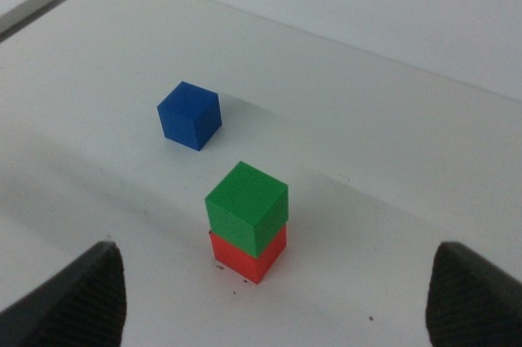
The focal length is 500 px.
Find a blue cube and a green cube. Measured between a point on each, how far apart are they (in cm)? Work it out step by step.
Blue cube: pixel (188, 110), depth ~ 54.4 cm
Green cube: pixel (247, 201), depth ~ 40.4 cm
Offset in the image plane ~ 10.5 cm
Depth offset = 54.4 - 40.4 = 14.0 cm
Straight-line distance = sqrt(offset in the image plane**2 + depth offset**2) = sqrt(10.5**2 + 14.0**2) = 17.5 cm
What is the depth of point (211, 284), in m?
0.468
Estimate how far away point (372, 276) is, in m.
0.467
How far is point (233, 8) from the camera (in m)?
0.754
